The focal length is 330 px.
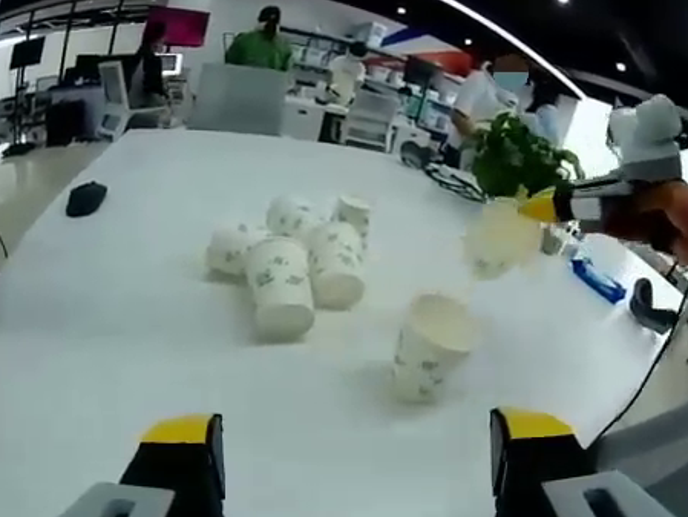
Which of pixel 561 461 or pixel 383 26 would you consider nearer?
pixel 561 461

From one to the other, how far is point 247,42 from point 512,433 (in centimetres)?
241.4

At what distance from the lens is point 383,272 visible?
0.47 m

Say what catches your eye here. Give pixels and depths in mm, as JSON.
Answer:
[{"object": "lone cup", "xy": [431, 347], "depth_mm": 248}, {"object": "cluster mid-worktop", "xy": [88, 358], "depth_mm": 218}]

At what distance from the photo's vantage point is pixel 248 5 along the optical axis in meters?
3.40

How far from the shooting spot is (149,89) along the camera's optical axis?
5.254 ft

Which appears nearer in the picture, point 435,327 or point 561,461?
point 561,461

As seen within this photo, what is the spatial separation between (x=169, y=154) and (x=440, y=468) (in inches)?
34.06

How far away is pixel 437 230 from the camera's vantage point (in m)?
0.67

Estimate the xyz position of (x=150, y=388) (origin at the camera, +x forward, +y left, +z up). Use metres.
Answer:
(0.220, 0.163, -0.108)

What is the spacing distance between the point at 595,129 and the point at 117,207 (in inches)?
245.10

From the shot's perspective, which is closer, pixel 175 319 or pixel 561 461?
pixel 561 461

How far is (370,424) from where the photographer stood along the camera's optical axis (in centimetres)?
24.9

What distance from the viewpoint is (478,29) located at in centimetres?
435.9

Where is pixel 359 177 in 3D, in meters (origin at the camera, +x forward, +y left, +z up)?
(0.876, -0.042, 0.225)

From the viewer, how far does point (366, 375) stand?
297mm

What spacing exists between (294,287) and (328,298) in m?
0.07

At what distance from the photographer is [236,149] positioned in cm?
86.3
